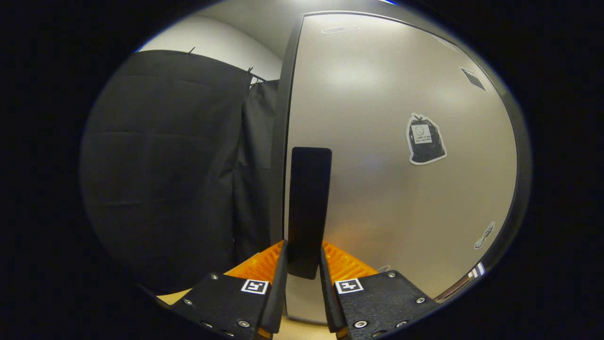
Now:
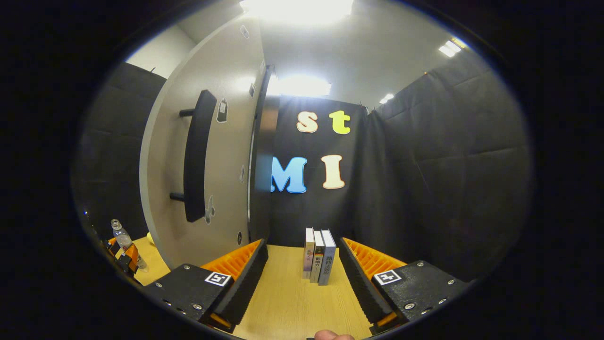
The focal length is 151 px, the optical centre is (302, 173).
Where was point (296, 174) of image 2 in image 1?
hidden
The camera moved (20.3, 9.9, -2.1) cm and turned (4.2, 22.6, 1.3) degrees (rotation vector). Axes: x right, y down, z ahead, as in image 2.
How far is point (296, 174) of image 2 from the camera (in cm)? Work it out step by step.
In image 1: hidden, so can't triangulate
Estimated depth ≈ 106.0 cm
